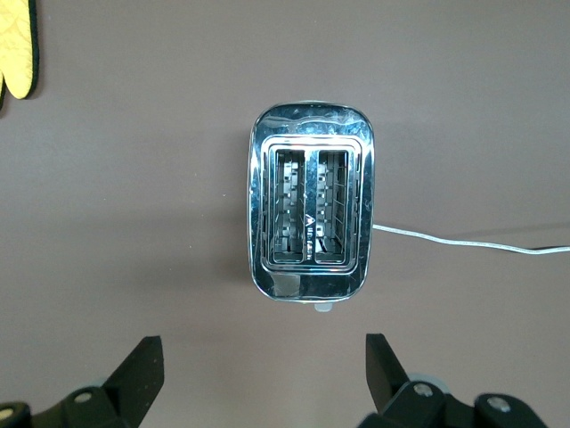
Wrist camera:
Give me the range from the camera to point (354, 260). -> 0.434 meters
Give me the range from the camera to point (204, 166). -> 0.595 meters
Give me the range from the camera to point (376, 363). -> 0.134 meters
